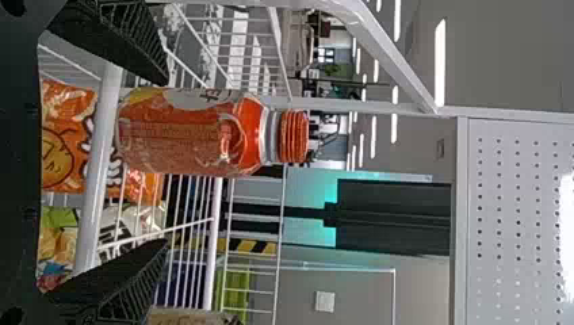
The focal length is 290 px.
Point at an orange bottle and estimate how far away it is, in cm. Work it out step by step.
Position in the image: (206, 132)
Endpoints: (211, 175), (213, 89)
Apparent size = √((213 − 211)² + (175 − 89)²) = 86 px
Physical size ≈ 5.8 cm
Distance = focal length × physical size / apparent size = 290 × 5.8 / 86 = 19.6 cm
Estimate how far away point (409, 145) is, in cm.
498.4
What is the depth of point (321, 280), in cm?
198.9
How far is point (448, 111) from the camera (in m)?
0.419
